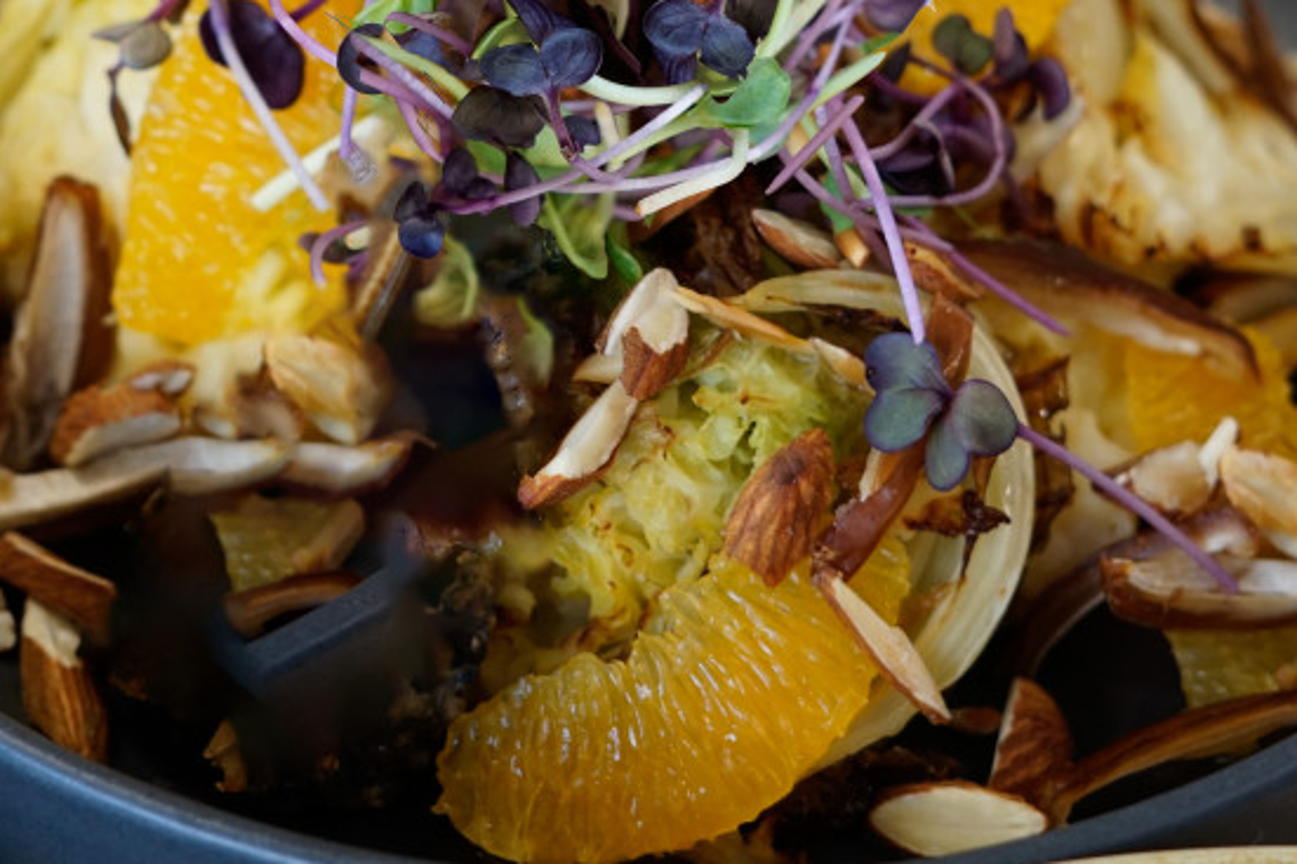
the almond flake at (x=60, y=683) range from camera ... 12 inches.
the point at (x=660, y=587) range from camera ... 11 inches.
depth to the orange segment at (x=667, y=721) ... 11 inches.
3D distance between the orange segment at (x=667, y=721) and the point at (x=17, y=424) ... 3 inches.
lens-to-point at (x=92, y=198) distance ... 13 inches.
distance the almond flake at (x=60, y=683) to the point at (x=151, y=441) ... 1 inch.
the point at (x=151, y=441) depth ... 12 inches.
